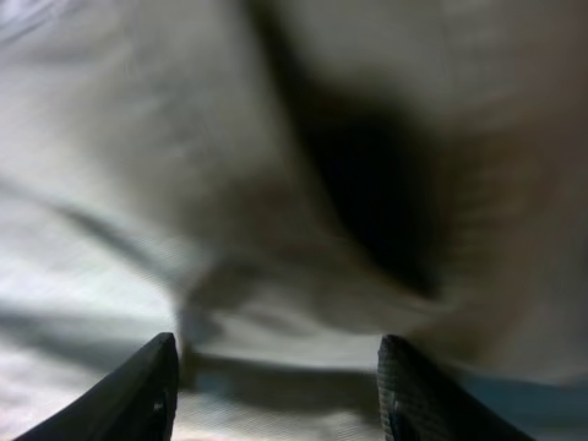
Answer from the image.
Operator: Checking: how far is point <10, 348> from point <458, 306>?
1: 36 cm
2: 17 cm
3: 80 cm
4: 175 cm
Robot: 2
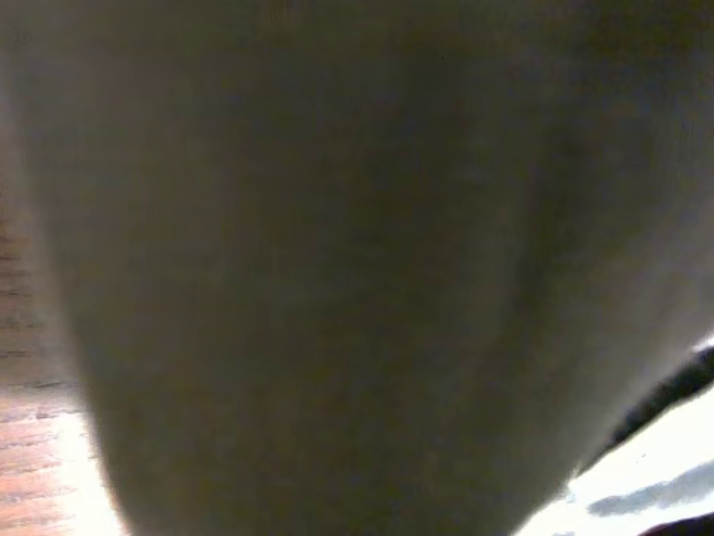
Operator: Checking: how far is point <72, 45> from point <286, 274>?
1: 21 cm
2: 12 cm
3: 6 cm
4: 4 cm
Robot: 4
